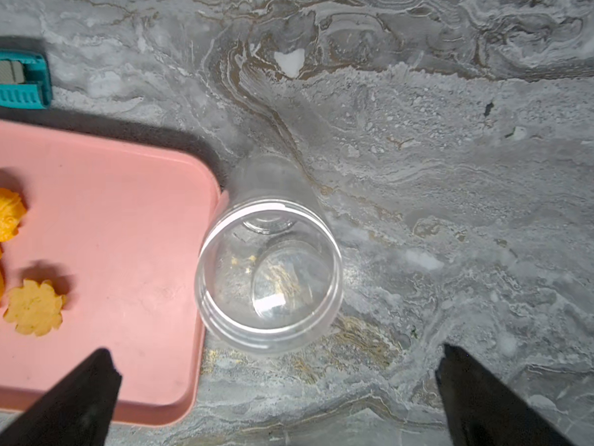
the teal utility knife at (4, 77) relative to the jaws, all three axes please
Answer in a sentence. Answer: That's 7.1 in left, 1.9 in up and 6.0 in forward.
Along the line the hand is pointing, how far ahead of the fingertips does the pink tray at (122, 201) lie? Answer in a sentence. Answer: That'd be 5.9 in.
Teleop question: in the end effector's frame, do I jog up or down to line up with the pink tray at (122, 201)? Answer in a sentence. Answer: In the gripper's frame, pointing straight at the pink tray at (122, 201) requires the gripper to move down.
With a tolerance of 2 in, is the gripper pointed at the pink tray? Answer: No.
